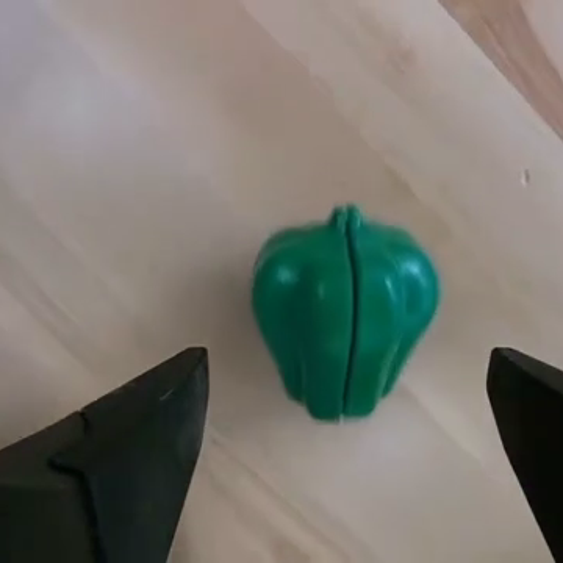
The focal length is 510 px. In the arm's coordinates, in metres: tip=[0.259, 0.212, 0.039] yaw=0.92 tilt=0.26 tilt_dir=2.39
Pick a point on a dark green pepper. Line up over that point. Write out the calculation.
Dark green pepper: at (343, 313)
Spot straight below the gripper: (352, 357)
Offset right in the image: about -0.002 m
Offset up in the image: about 0.011 m
Image right, in the arm's axes = (cos(yaw), sin(yaw)) = (cos(0.92), sin(0.92)) = (0.606, 0.796)
Image up, in the arm's axes = (-sin(yaw), cos(yaw)) = (-0.796, 0.606)
Move = offset right * image right + offset up * image up = -0.002 * (0.606, 0.796) + 0.011 * (-0.796, 0.606) = (-0.010, 0.005) m
New position = tip + move = (0.259, 0.212) + (-0.010, 0.005) = (0.249, 0.217) m
Distance to move = sqrt((-0.010)^2 + 0.005^2) = 0.011 m
Lined up already (within 0.02 m)? 0.011 < 0.02, so yes
